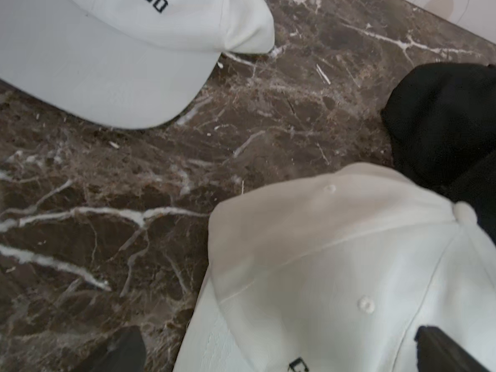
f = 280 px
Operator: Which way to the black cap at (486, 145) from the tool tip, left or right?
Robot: Right.
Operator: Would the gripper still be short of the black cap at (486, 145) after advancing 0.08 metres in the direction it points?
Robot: Yes.
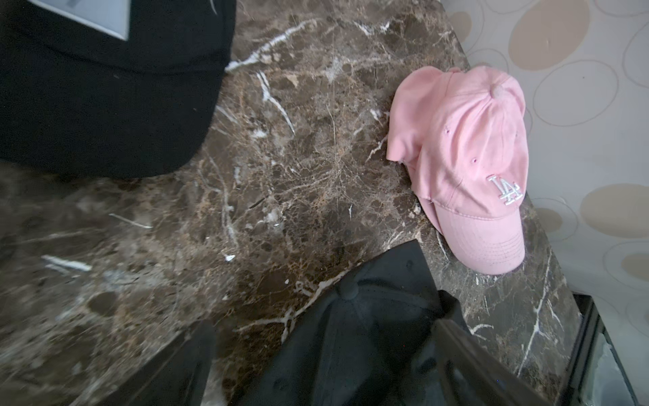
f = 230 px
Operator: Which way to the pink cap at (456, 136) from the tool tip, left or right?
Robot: Right.
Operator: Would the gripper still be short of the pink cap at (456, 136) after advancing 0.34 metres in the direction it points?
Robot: No.
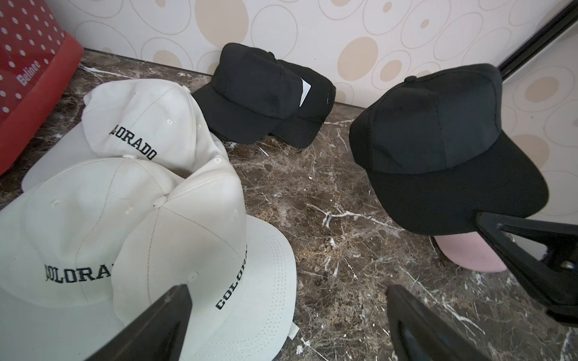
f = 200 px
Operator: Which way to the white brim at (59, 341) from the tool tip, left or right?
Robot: Left.
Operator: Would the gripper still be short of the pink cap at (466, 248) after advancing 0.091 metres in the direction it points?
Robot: Yes.
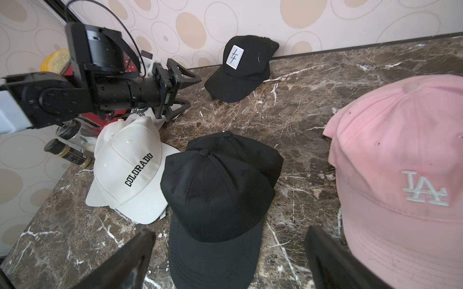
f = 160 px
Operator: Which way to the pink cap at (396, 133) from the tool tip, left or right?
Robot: Right.
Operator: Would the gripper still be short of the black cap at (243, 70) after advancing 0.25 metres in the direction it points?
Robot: Yes.
